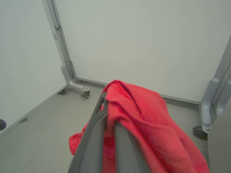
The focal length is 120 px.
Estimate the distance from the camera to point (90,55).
86.3 cm

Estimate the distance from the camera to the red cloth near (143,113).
8.4 cm

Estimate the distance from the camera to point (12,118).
62.0 cm

